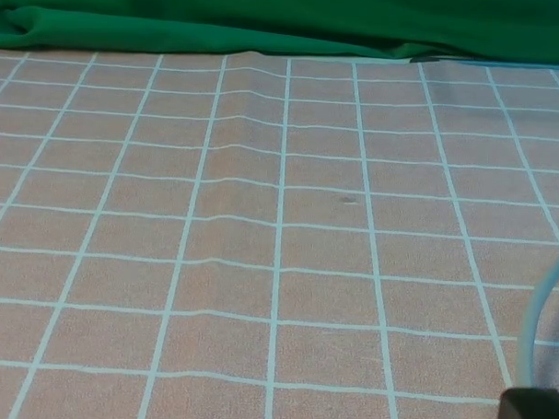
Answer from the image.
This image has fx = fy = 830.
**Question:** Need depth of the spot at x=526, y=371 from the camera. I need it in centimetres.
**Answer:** 34.5 cm

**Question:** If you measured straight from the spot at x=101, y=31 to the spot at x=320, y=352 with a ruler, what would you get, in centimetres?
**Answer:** 36.0 cm

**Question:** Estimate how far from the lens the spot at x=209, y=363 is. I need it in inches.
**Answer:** 13.5 in

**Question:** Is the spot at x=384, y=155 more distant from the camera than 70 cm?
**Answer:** no

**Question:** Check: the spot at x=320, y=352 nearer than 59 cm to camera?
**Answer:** yes

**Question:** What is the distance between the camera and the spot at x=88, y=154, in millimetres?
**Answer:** 490 mm

